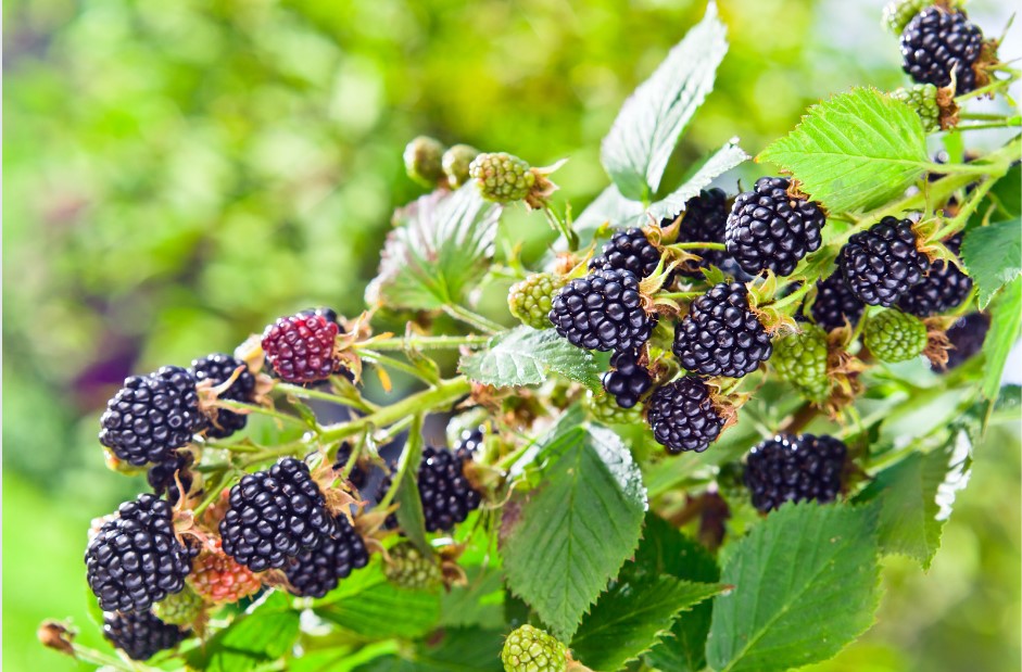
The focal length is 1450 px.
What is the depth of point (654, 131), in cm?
36.1
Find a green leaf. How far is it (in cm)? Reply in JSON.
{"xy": [577, 527], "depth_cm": 33.2}
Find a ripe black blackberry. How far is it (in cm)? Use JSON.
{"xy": [137, 557], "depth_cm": 30.7}
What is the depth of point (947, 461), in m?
0.351
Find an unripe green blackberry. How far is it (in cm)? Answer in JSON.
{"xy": [804, 362], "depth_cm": 31.7}
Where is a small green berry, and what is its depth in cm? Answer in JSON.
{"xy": [895, 336], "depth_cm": 32.1}
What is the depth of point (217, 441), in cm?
34.2
